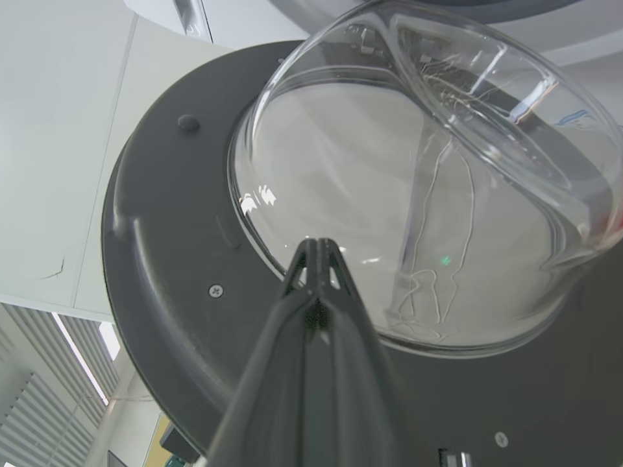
When you look at this picture and think about how far things are from the camera, which would you say is nearer, the spot at x=104, y=131 or the spot at x=542, y=28?
1: the spot at x=542, y=28 2: the spot at x=104, y=131
Answer: 1
How far is the spot at x=542, y=28 away from the spot at x=163, y=39?
1: 430.9cm 2: 67.0cm 3: 124.5cm 4: 231.7cm
Answer: 3
how far the spot at x=97, y=38 from the spot at x=128, y=100
1: 84.6cm 2: 58.0cm 3: 39.8cm 4: 27.3cm
Answer: 4
how far between the spot at x=79, y=88 and the spot at x=29, y=112
1: 11.3cm 2: 19.0cm
Answer: 2
